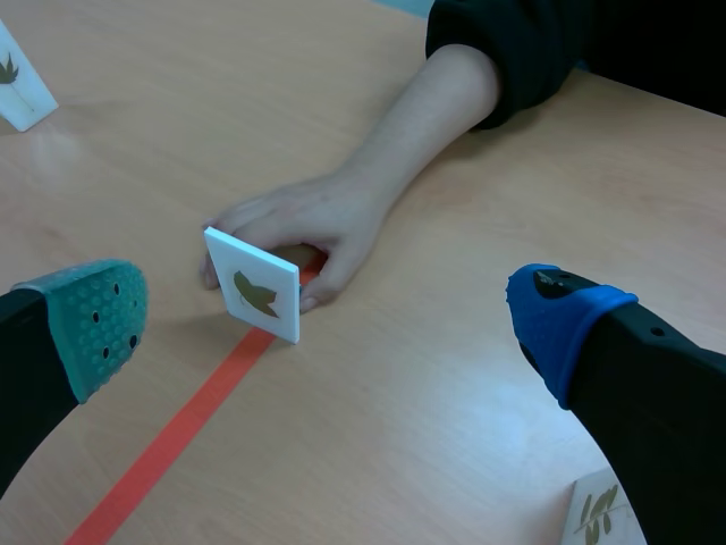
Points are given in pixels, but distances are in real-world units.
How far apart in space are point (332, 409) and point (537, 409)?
147mm

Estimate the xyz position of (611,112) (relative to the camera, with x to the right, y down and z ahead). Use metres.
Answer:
(0.281, -0.183, 0.510)

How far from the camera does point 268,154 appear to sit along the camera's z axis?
44.7cm

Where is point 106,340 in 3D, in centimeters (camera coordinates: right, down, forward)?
(-5.8, 1.5, 9.7)

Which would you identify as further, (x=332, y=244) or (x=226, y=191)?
(x=226, y=191)

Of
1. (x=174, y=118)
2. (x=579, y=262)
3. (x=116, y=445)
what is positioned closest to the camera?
(x=116, y=445)

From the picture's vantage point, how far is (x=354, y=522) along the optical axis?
274mm

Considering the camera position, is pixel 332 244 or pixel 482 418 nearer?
pixel 482 418

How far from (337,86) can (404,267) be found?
25.9 centimetres

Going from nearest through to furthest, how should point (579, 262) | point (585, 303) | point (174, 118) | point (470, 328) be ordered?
point (585, 303), point (470, 328), point (579, 262), point (174, 118)

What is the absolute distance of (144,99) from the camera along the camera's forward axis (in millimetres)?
489

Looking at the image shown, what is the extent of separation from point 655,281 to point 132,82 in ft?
1.913

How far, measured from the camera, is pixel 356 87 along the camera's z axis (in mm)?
515

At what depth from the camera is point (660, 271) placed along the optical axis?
0.390 metres

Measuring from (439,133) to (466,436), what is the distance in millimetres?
247

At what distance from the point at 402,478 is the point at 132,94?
1.594ft

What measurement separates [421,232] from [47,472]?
0.325 m

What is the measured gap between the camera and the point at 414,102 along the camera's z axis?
1.260 ft

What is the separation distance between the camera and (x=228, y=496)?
278 millimetres

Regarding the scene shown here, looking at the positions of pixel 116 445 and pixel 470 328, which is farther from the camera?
pixel 470 328

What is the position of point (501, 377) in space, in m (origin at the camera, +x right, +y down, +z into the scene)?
(0.098, 0.080, 0.331)

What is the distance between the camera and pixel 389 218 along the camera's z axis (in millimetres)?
409

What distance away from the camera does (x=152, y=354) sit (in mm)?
327
